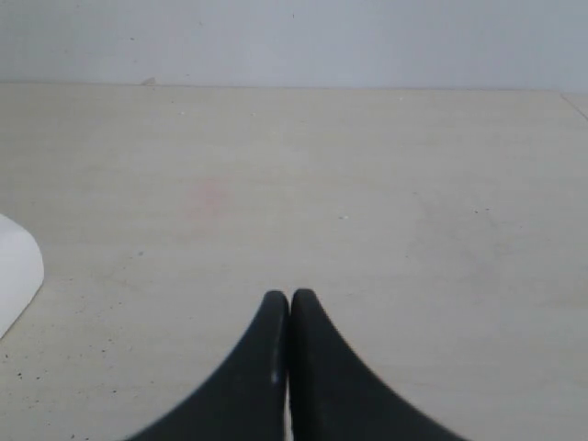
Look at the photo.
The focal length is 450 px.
Query: Between pixel <206, 295> and pixel <558, 175>, what's closest to the camera?
Result: pixel <206, 295>
Query: Depth to pixel <278, 322>, please. In cm, please. Leave out the unit.
Result: 9.6
Query: how far is pixel <206, 295> from pixel <278, 322> in real life
In cm, please. Leave out the unit.
Result: 25.7
